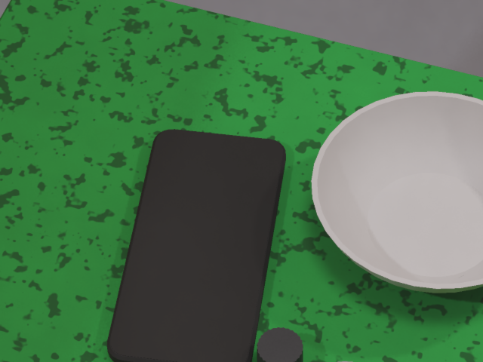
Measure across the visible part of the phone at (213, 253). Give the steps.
Physical size ≈ 7.5 cm
Endpoints: (130, 240), (268, 263)
Size in the image = √((268 − 130)² + (263 − 240)²) = 140 px
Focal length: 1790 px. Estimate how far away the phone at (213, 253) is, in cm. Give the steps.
Depth = focal length × physical size ÷ size in the image = 1790 × 7.5 ÷ 140 = 95.9 cm
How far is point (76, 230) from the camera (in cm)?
96.5
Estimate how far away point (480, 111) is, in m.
0.969
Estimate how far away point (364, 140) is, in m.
0.970
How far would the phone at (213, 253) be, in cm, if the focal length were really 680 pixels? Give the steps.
Depth = focal length × physical size ÷ size in the image = 680 × 7.5 ÷ 140 = 36.4 cm
